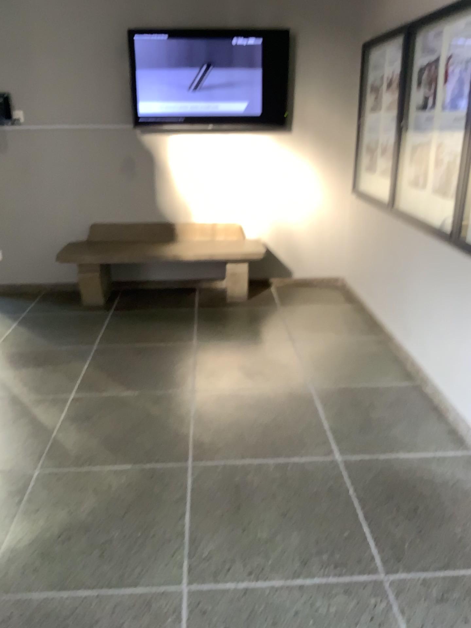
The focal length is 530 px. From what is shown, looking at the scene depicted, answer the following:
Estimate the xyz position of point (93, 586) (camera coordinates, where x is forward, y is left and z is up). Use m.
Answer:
(1.81, 0.49, -0.94)

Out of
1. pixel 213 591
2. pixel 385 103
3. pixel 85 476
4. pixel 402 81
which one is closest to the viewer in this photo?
pixel 213 591

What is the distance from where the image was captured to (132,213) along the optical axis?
4.66 metres

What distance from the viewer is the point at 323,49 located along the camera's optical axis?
14.0 ft

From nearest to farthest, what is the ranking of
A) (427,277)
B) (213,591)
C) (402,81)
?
(213,591) < (427,277) < (402,81)

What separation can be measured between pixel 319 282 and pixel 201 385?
2.20 m

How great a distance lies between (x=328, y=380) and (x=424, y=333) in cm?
62

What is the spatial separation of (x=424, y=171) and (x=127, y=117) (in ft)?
8.34

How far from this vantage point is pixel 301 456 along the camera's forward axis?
8.16 ft

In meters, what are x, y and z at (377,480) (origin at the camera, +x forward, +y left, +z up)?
(2.32, -0.62, -0.74)

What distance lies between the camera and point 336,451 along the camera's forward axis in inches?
99.2

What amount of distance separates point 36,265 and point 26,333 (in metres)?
1.03

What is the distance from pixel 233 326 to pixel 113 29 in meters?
2.51

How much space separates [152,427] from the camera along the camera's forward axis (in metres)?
2.74

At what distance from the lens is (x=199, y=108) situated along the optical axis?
14.1 feet

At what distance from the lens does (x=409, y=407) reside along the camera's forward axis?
9.47 ft

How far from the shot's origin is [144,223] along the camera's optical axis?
468 centimetres

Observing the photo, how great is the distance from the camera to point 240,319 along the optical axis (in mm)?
4137

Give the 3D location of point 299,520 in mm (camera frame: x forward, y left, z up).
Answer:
(2102, -250, -828)

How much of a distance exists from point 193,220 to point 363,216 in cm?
148

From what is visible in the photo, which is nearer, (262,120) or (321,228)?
(262,120)

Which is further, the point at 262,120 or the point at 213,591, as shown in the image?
the point at 262,120
